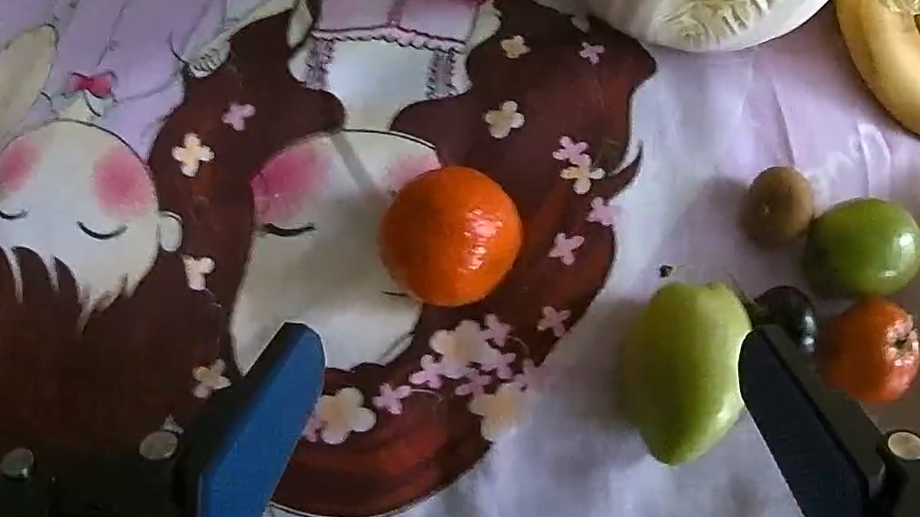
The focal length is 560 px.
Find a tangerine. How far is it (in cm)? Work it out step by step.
Position in the image: (452, 229)
Opposite edges: (405, 288), (496, 183)
Size in pixels = √((496 − 405)² + (288 − 183)²) = 139 px
Real size ≈ 3.9 cm
Depth = focal length × real size / size in pixels = 560 × 3.9 / 139 = 15.7 cm
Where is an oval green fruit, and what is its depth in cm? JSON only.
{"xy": [864, 249], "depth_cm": 16.1}
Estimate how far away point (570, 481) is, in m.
0.149
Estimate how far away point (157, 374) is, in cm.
14.2
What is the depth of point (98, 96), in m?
0.163
